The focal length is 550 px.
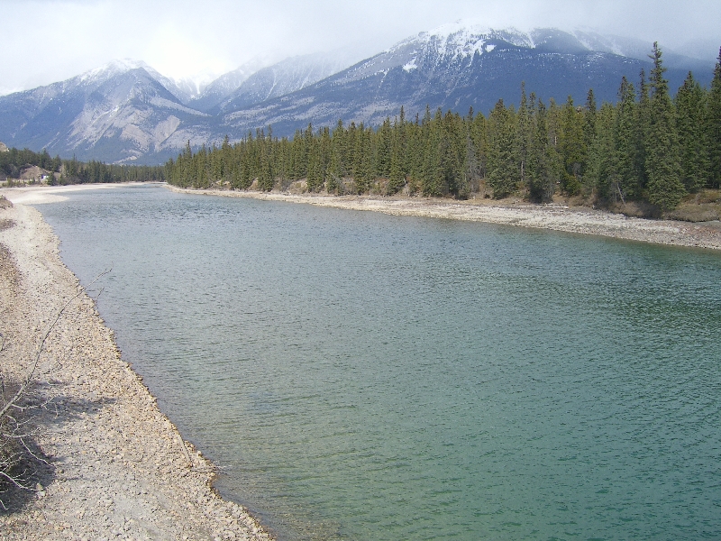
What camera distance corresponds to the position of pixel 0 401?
13812mm

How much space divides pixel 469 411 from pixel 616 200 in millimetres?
64493

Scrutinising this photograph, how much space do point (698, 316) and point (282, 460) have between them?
25.1m

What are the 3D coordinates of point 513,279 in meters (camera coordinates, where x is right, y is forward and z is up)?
(10.59, 38.38, -0.59)

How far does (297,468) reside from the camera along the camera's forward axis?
14.4 m

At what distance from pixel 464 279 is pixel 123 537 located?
30345 mm

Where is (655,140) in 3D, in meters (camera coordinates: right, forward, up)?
(34.47, 64.62, 15.21)

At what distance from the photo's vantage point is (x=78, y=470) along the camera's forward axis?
13031 millimetres

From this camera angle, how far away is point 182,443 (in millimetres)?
15344

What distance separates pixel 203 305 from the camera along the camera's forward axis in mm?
30547

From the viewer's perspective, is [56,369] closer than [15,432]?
No

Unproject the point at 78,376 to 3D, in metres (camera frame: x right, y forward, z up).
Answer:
(-9.75, 19.16, -3.67)

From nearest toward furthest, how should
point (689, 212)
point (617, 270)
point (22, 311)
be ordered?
point (22, 311) → point (617, 270) → point (689, 212)

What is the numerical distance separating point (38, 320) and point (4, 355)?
573 cm

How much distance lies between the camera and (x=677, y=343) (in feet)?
82.4

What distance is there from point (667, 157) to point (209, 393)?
61.5m

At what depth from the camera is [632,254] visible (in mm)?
48469

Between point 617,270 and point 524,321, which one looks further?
point 617,270

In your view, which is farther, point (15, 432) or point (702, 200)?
point (702, 200)

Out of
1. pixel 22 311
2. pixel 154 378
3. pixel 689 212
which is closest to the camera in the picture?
pixel 154 378

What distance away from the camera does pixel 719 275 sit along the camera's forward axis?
131ft

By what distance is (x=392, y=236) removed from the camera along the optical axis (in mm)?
59719

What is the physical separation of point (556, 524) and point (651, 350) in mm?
14624
